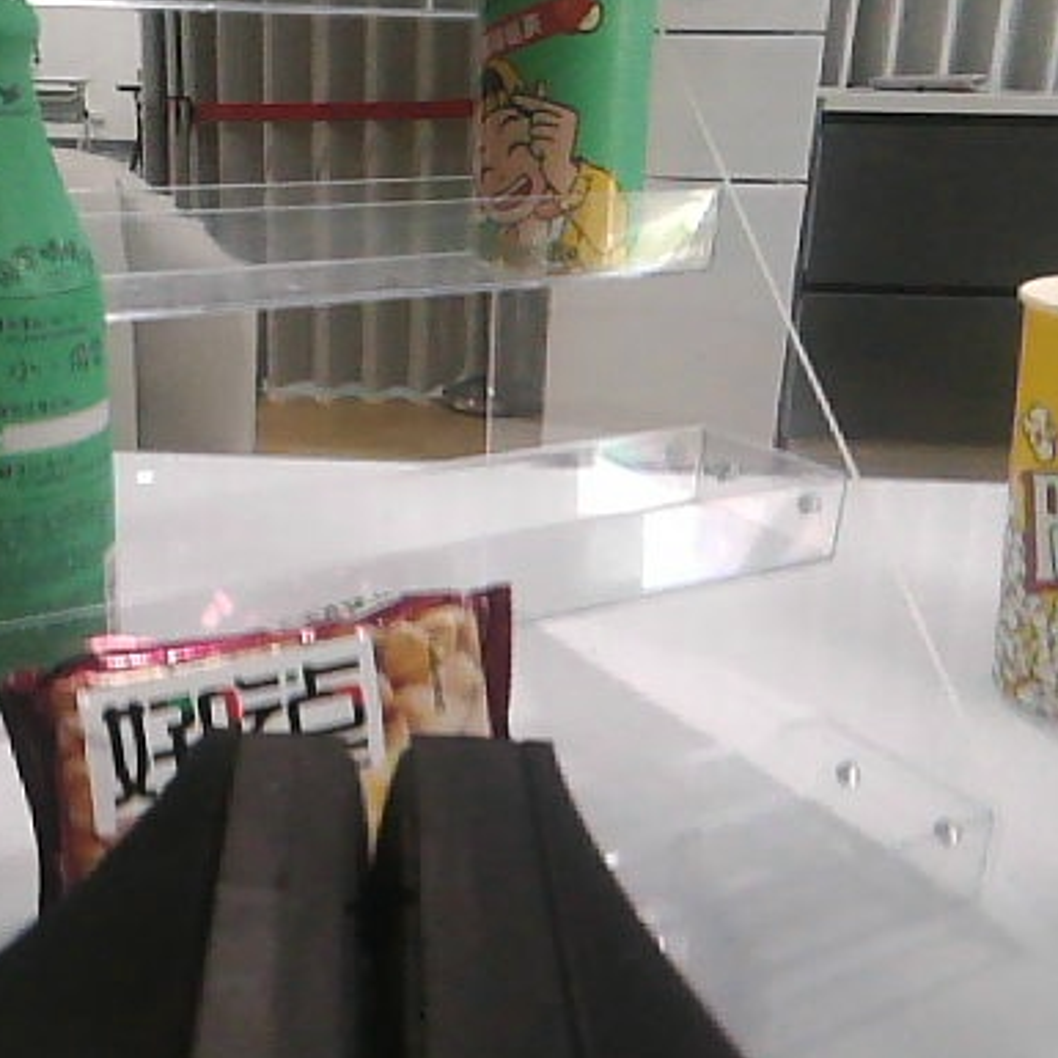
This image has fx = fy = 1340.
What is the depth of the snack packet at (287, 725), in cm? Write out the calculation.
Real span ~ 13.6 cm
Edges: (24, 783), (510, 677)
Span in the image = sqrt((510 - 24)**2 + (783 - 677)**2) = 497 px
Depth = focal length * real span / span in the image = 1340 * 13.6 / 497 = 36.7 cm
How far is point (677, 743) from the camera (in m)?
0.567
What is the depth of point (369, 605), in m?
0.378
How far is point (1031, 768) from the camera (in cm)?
55.4
